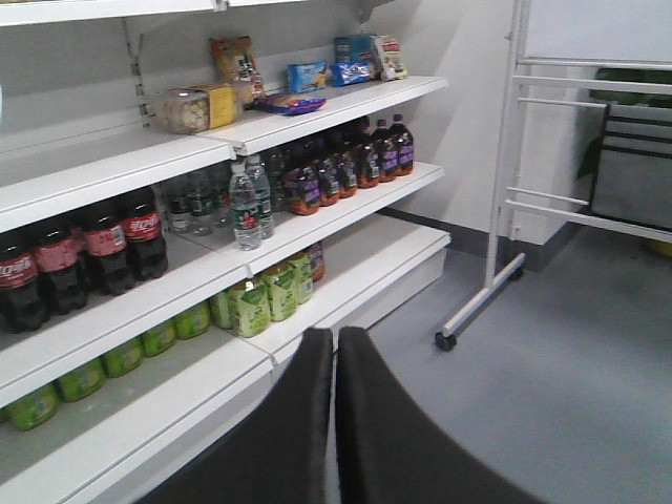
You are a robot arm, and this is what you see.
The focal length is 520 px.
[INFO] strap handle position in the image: not in view
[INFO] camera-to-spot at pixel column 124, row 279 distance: 3.7 ft
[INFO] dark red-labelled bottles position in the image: column 106, row 247
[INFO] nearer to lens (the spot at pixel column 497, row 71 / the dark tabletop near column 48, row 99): not in the image
